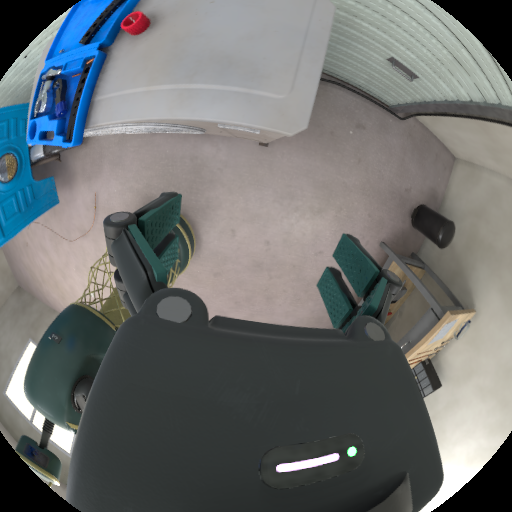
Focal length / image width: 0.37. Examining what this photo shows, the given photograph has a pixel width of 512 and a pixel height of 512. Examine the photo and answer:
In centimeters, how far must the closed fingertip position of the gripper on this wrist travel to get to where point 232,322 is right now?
8.9

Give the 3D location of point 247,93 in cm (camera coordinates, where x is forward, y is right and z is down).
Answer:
(24.9, -1.5, -29.5)

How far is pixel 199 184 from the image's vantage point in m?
1.110

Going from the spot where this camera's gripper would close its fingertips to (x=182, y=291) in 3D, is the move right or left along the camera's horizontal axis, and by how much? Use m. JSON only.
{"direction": "left", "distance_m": 0.020}

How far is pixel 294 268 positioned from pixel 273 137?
1.136 m

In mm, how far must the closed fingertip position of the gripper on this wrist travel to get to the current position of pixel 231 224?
1173

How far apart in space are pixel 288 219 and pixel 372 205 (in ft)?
2.187

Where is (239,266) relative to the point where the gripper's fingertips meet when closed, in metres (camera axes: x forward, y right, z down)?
(1.335, -0.131, 0.090)

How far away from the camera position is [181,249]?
3.709 ft

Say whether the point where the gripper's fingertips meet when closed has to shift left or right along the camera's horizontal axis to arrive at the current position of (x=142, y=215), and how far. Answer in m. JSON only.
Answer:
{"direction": "left", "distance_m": 0.055}

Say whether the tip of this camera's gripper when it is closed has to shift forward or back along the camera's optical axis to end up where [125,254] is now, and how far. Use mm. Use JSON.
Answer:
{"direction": "back", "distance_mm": 75}

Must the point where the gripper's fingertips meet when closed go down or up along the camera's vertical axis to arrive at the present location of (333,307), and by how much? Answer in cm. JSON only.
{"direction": "down", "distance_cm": 4.3}

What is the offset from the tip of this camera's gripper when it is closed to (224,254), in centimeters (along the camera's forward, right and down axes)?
(127.3, -24.0, -0.4)

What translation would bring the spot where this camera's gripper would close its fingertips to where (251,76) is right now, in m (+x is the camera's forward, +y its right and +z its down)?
(0.098, -0.010, -0.317)

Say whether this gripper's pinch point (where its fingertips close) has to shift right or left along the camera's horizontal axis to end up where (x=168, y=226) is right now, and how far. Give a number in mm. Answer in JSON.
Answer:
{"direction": "left", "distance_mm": 53}

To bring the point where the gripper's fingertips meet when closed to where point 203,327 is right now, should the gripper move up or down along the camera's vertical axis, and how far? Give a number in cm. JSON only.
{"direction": "down", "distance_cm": 2.3}

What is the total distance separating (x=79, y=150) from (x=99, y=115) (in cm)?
134.5

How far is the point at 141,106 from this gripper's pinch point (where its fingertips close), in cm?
39.3

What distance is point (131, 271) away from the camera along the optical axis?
50 millimetres

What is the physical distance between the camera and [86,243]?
131.3 centimetres
